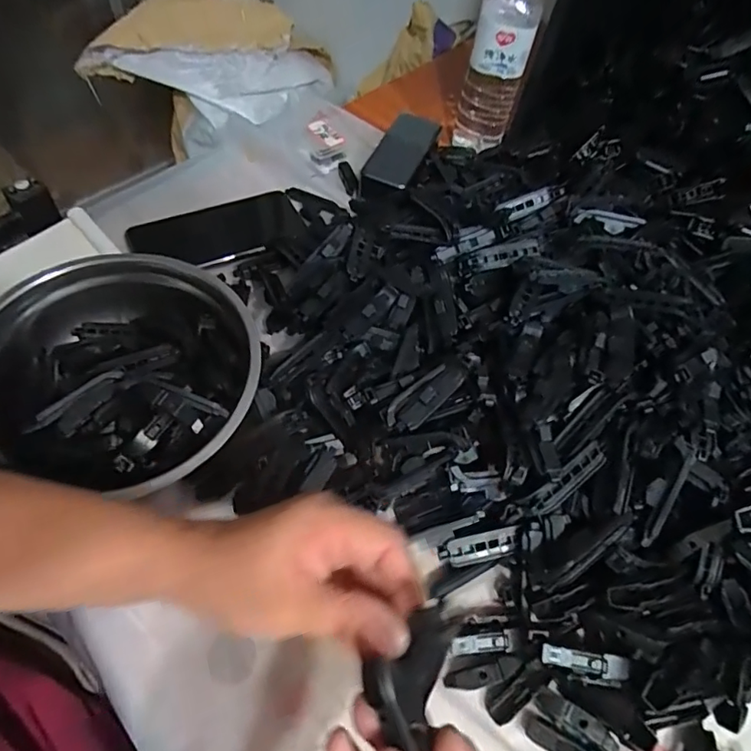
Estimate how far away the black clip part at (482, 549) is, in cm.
37.1
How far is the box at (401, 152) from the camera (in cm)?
57.6
